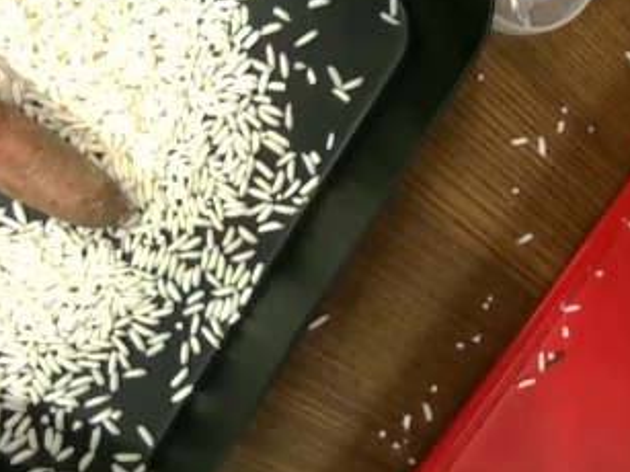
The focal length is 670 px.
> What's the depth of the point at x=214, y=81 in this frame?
186 millimeters
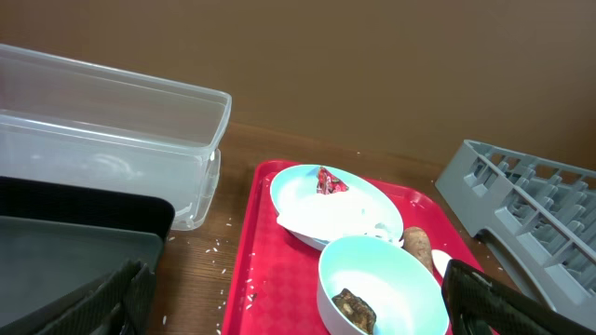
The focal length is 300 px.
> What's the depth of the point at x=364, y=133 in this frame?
632 millimeters
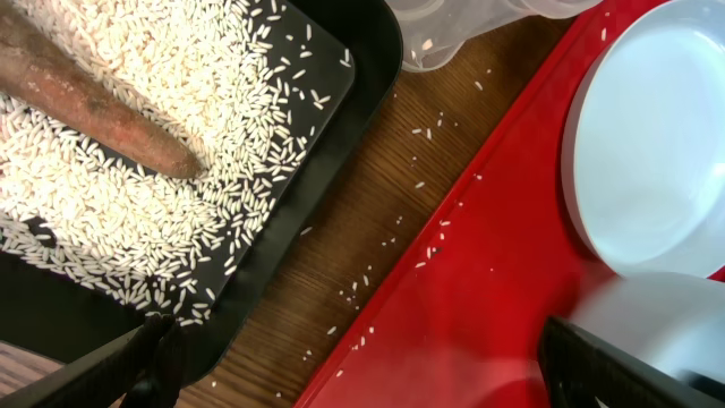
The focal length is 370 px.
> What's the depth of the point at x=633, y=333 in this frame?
192 millimeters
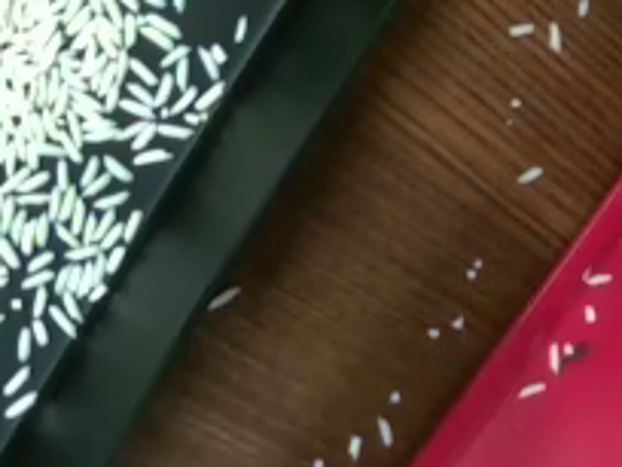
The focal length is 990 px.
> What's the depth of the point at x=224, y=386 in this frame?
202 millimeters
